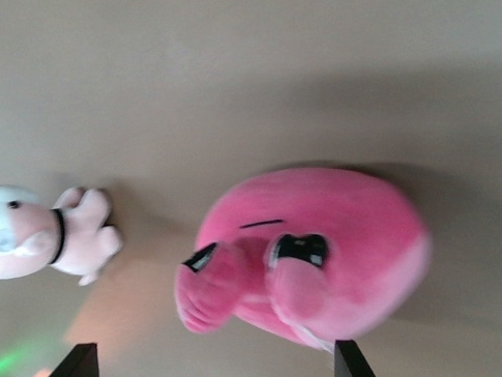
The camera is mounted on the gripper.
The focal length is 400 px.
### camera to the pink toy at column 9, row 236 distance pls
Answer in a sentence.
Relative to the camera, the pink toy at column 9, row 236 sits at a depth of 44.6 cm.

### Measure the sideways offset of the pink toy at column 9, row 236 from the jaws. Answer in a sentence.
The arm's lateral step to align the jaws with the pink toy at column 9, row 236 is 24.9 cm to the left.

